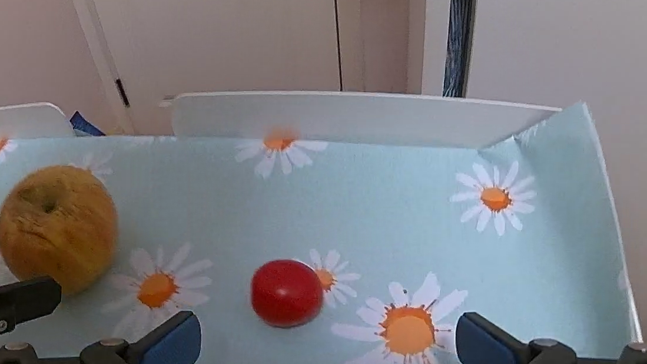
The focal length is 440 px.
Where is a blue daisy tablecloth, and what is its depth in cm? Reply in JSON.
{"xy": [378, 205], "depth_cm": 25.2}
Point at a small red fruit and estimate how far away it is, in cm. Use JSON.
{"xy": [287, 293], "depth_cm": 19.2}
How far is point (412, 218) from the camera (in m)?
0.244
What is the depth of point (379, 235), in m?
0.238
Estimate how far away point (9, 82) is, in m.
0.929
